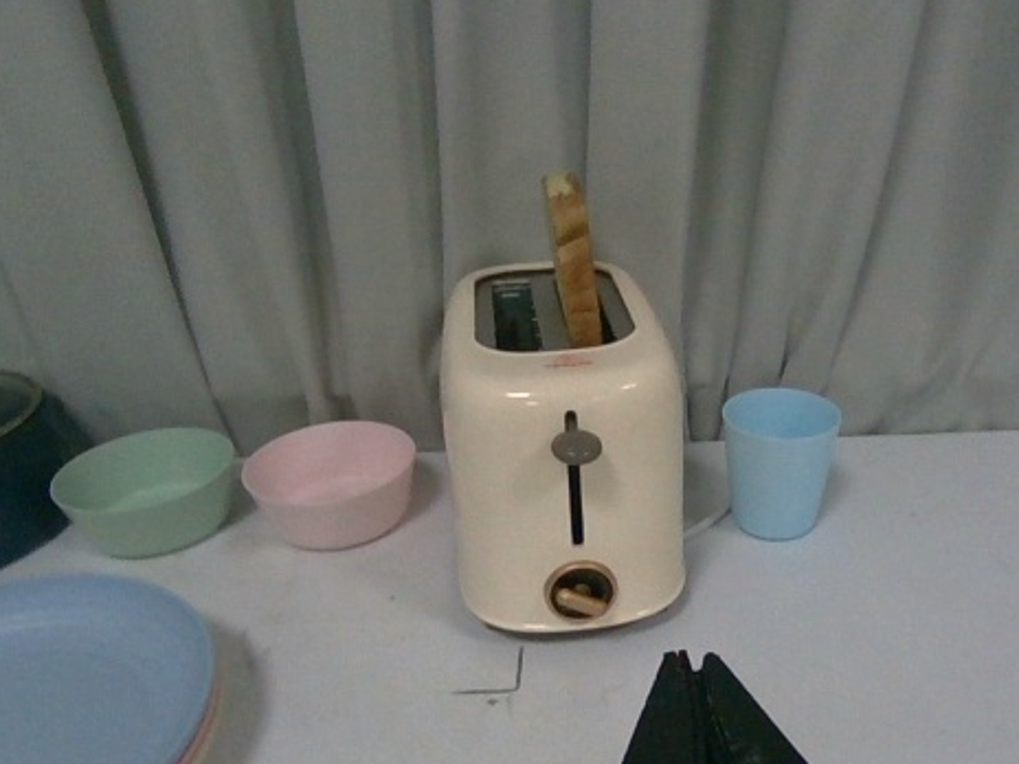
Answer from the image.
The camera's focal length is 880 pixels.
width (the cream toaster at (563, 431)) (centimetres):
12.4
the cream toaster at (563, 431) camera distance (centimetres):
43.2
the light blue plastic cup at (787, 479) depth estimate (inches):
22.0
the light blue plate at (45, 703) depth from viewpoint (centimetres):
46.5
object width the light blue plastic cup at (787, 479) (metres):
0.065
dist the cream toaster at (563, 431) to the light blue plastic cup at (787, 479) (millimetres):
190
